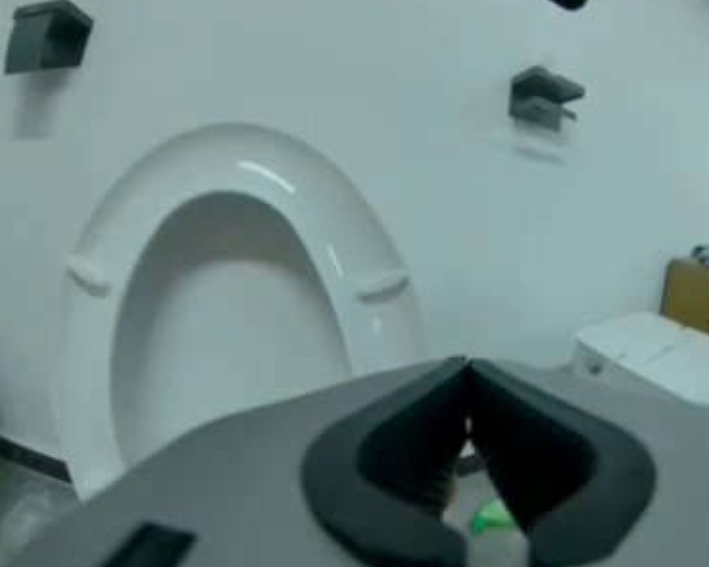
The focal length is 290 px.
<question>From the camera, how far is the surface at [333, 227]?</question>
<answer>24.7 cm</answer>
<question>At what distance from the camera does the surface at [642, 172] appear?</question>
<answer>58.7 cm</answer>
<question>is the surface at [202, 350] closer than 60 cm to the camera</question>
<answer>yes</answer>
